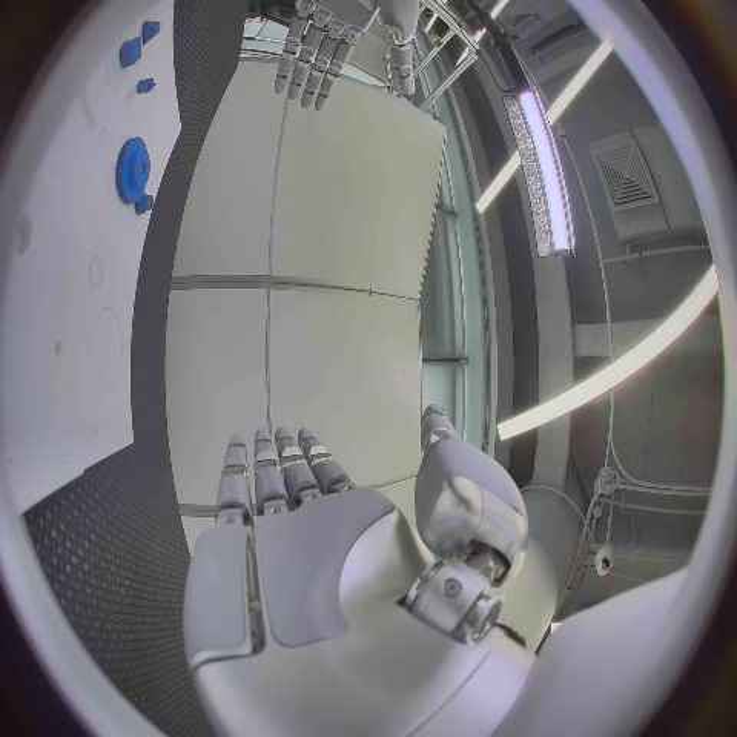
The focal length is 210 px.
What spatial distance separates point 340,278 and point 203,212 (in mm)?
703

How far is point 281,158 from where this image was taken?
73.2 cm

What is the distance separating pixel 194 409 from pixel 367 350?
858mm

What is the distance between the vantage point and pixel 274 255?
2.775ft

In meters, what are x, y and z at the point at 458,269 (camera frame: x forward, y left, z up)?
(1.954, -1.018, 0.830)

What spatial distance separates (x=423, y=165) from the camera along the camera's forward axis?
990 mm

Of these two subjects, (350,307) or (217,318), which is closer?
(217,318)

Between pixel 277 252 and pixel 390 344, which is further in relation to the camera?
pixel 390 344

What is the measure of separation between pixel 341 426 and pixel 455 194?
7.556 feet

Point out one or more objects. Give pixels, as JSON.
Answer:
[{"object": "gear", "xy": [134, 171]}]

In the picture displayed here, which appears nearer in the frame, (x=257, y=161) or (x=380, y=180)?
(x=257, y=161)

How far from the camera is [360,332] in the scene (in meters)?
1.050

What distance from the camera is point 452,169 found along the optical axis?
1.840 meters

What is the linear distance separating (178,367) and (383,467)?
109.9 centimetres

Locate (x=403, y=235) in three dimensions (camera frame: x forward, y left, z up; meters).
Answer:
(1.102, -0.242, 0.616)

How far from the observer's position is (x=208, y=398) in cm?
74.3

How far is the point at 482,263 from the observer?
166.0 centimetres

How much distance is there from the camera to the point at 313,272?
3.090 feet
